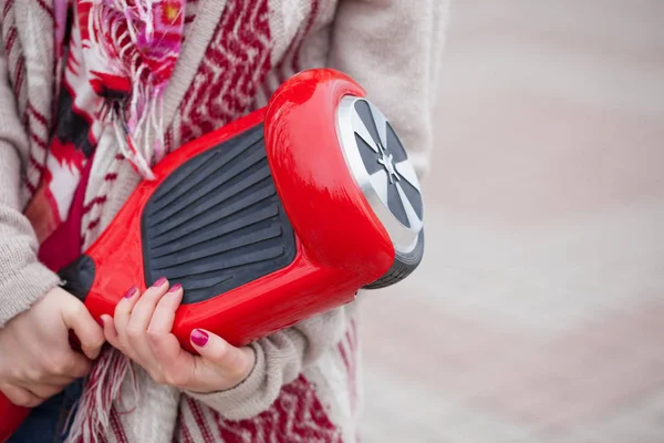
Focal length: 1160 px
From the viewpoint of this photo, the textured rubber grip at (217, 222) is 0.999 m away.
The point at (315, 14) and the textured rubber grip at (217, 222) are 0.214 m apart.
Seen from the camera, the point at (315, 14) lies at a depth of 1.056 m.
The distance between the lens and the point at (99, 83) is 1.037 m.
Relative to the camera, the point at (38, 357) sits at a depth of 1.017 m.
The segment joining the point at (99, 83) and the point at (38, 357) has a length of 0.248 m.
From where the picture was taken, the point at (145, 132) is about 1.038 m away.
